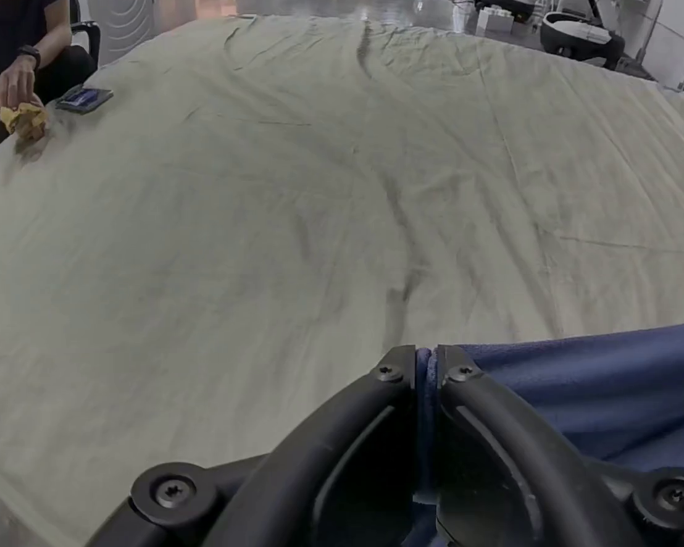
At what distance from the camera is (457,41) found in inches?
28.43

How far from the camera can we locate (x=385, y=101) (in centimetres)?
48.6

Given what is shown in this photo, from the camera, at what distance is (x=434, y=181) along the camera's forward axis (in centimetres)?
36.9

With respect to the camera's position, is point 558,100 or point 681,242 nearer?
point 681,242

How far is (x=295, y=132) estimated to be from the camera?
43.3 centimetres

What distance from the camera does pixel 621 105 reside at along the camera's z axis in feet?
1.747

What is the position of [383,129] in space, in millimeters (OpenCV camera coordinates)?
(50, -189, 435)

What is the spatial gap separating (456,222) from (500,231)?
4.6cm

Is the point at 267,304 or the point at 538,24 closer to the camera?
the point at 267,304

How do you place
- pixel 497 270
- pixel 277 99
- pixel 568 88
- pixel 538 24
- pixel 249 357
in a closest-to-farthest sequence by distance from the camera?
pixel 249 357
pixel 497 270
pixel 277 99
pixel 568 88
pixel 538 24

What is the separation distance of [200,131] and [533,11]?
156.65 inches

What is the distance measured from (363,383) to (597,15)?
10.827 feet

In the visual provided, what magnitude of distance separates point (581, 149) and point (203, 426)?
1.868 ft

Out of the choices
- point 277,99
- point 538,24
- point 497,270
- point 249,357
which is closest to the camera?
point 249,357

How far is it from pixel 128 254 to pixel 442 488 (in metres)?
0.334

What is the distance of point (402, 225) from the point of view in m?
0.331

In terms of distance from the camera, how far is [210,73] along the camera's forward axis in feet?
1.855

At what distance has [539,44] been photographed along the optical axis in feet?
7.432

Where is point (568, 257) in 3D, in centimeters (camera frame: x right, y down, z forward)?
(22.1, -0.8, 29.8)

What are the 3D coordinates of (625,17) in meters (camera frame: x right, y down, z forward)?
(3.016, -2.719, 2.195)

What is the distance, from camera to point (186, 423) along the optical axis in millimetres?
226

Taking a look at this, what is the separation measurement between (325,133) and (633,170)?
467 mm

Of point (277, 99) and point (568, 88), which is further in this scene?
point (568, 88)
